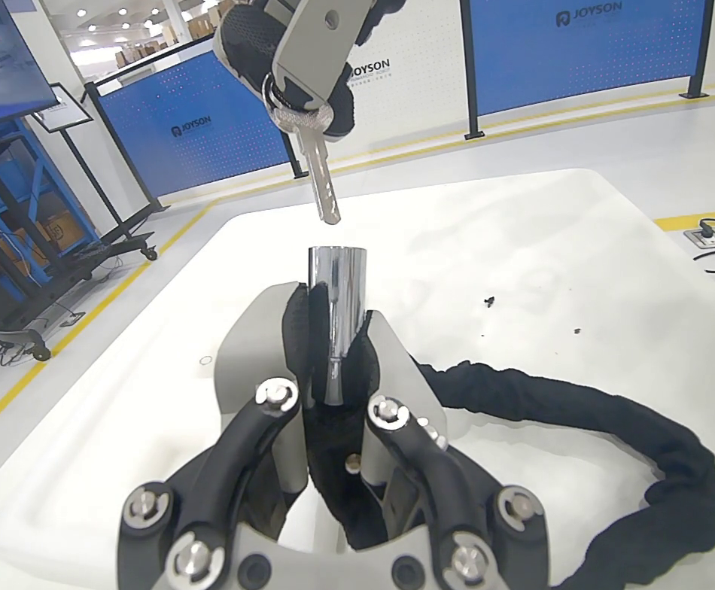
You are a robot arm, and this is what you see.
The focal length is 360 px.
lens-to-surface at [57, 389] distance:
4.5 ft.
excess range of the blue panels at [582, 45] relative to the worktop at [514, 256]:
6.4 ft.
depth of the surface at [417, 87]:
8.7 ft.
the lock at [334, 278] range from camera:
0.4 ft.
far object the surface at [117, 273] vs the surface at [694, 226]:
The surface at [117, 273].
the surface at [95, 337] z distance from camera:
5.5 ft.
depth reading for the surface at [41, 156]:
7.7 ft.
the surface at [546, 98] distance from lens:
8.3 ft.
